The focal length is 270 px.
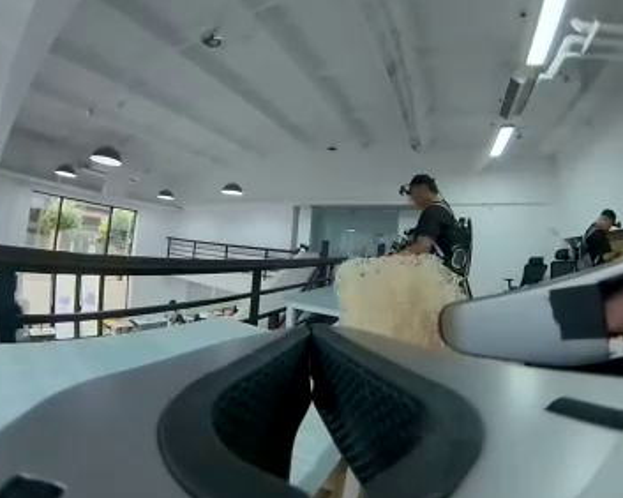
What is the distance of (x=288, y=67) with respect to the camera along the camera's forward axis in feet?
10.430

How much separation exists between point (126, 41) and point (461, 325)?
4.265 metres

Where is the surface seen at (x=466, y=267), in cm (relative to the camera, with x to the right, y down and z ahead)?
(113.2, 16.4, 180.9)

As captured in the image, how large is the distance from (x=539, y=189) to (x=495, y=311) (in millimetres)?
6246

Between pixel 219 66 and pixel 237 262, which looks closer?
pixel 237 262

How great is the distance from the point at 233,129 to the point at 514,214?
6005mm

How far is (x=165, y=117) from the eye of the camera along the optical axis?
4279 millimetres

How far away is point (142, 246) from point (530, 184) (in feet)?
28.442

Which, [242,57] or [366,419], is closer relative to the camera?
[366,419]

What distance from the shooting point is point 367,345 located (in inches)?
3.81

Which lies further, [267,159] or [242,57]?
[267,159]

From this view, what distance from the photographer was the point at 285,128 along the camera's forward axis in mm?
4881

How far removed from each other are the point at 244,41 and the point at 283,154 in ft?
12.092

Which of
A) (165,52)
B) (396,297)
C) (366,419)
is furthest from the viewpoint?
(165,52)

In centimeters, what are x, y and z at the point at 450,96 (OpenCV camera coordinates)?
(211.1, -220.9, 327.0)

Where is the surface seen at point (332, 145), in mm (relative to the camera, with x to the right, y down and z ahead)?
(482, -2305, 5625)

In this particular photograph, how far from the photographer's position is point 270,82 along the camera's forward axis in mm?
3524

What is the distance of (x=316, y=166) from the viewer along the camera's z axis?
6090mm

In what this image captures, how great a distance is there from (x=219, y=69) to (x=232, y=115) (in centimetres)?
127.4

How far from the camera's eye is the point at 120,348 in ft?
2.372

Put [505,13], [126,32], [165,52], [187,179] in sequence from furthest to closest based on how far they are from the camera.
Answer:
[187,179], [165,52], [126,32], [505,13]

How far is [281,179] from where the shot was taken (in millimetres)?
6333

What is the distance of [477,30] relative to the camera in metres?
1.938
